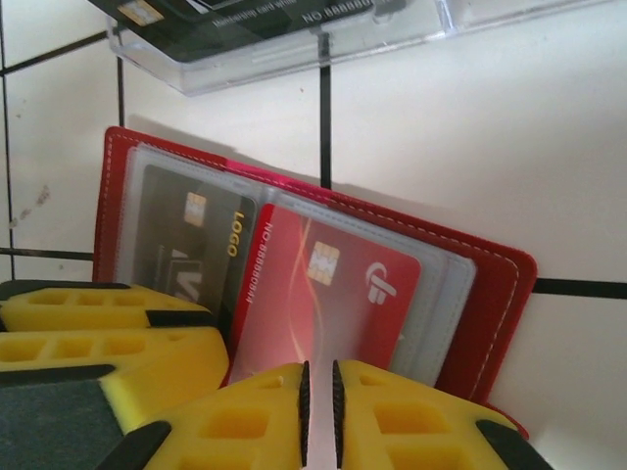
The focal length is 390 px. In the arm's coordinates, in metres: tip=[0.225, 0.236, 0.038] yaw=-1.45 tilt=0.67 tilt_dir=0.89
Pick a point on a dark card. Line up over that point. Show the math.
Dark card: pixel (216, 15)
Where the gripper would land: (348, 363)
Error right in the image ~ -0.035 m
Error up in the image ~ 0.102 m
Image right, in the arm's axes = (cos(yaw), sin(yaw)) = (cos(-1.45), sin(-1.45)) = (0.121, -0.993)
Image up, in the arm's axes = (-sin(yaw), cos(yaw)) = (0.993, 0.121)
Move = error right * image right + error up * image up = -0.035 * (0.121, -0.993) + 0.102 * (0.993, 0.121) = (0.097, 0.047) m
Target = tip + move = (0.225, 0.236) + (0.097, 0.047) = (0.322, 0.283) m
Length of the move = sqrt(0.097**2 + 0.047**2) = 0.108 m
Lined up before the move (within 0.02 m)? 0.108 >= 0.02, so no
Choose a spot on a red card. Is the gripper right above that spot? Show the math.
Red card: pixel (333, 294)
Where the gripper would land: (348, 363)
Error right in the image ~ -0.004 m
Error up in the image ~ 0.020 m
Image right, in the arm's axes = (cos(yaw), sin(yaw)) = (cos(-1.45), sin(-1.45)) = (0.121, -0.993)
Image up, in the arm's axes = (-sin(yaw), cos(yaw)) = (0.993, 0.121)
Move = error right * image right + error up * image up = -0.004 * (0.121, -0.993) + 0.020 * (0.993, 0.121) = (0.019, 0.006) m
Target = tip + move = (0.225, 0.236) + (0.019, 0.006) = (0.244, 0.242) m
Length of the move = sqrt(0.019**2 + 0.006**2) = 0.01992 m
Lined up (within 0.02 m)? 0.01992 < 0.02, so yes
